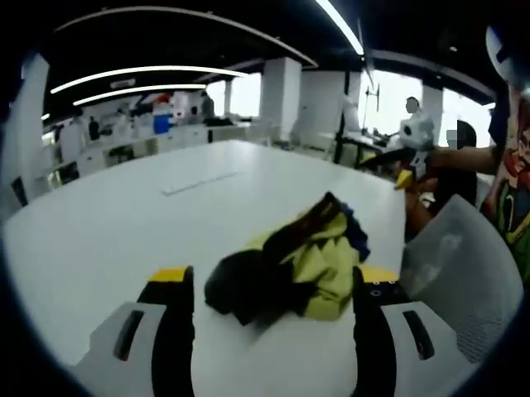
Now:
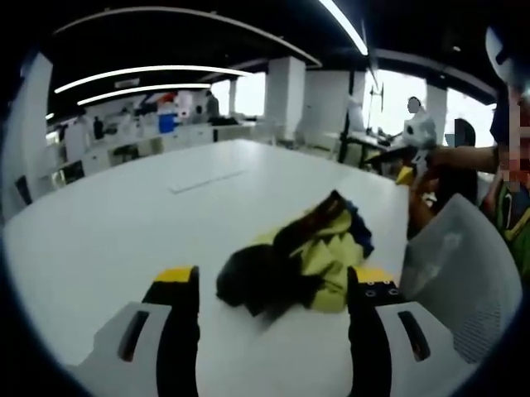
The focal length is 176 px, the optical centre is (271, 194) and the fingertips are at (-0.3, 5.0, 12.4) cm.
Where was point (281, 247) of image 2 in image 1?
[270, 254]
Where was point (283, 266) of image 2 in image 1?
[273, 273]
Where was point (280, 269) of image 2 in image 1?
[271, 276]
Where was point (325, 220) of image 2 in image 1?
[319, 223]
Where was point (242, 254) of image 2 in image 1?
[230, 260]
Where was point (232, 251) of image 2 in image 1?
[221, 257]
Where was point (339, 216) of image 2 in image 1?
[333, 219]
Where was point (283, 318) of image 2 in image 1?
[276, 326]
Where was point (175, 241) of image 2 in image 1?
[168, 243]
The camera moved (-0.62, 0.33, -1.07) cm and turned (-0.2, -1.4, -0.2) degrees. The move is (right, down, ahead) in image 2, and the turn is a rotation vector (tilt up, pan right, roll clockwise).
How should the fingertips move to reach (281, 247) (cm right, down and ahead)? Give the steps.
In image 1: (270, 254)
Lens distortion: small
With the camera's turn undone = (270, 254) rotated by (0.2, 1.4, 0.2) degrees = (274, 253)
Disparity in x = 274 − 281 = -7 px, too small to triangulate
Depth ≈ 21.7 cm
Right of the camera ≈ 1.2 cm
Down from the camera ≈ 6.8 cm
From the fingertips = (right, down, depth) − fingertips = (1.2, 6.8, 21.7) − (-0.3, 5.0, 12.4) = (1.5, 1.8, 9.3) cm
Between the fingers? no
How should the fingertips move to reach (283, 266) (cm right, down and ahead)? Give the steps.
In image 1: (273, 273)
Lens distortion: small
With the camera's turn undone = (273, 273) rotated by (0.2, 1.4, 0.2) degrees = (277, 272)
Disparity in x = 277 − 283 = -6 px, too small to triangulate
Depth ≈ 19.8 cm
Right of the camera ≈ 1.3 cm
Down from the camera ≈ 8.6 cm
From the fingertips = (right, down, depth) − fingertips = (1.3, 8.6, 19.8) − (-0.3, 5.0, 12.4) = (1.6, 3.6, 7.4) cm
Between the fingers? no
